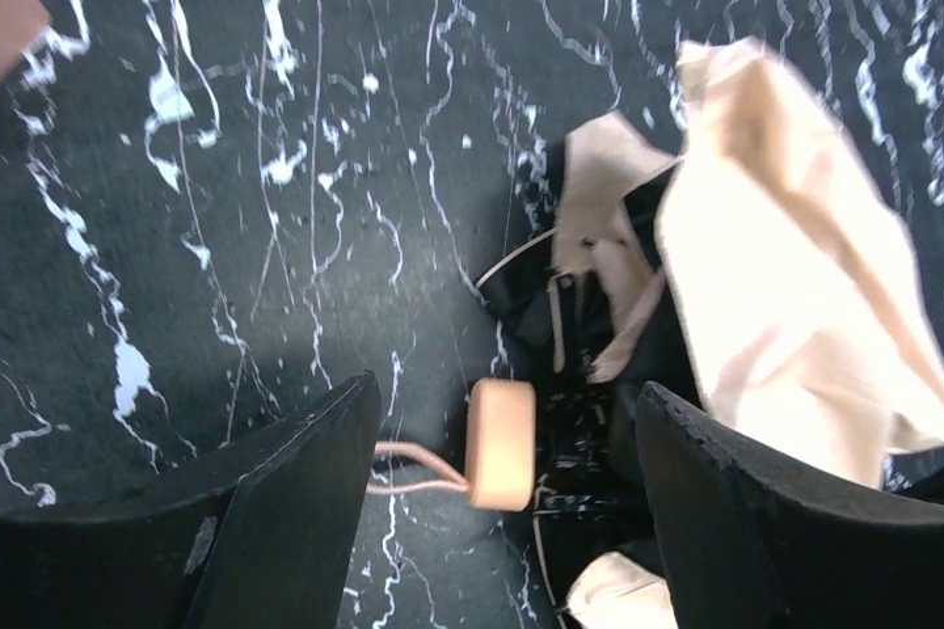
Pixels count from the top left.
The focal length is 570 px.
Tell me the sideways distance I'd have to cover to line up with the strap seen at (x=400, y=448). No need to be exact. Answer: 5cm to the left, more or less.
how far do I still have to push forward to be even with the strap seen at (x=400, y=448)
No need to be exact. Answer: 3cm or so.
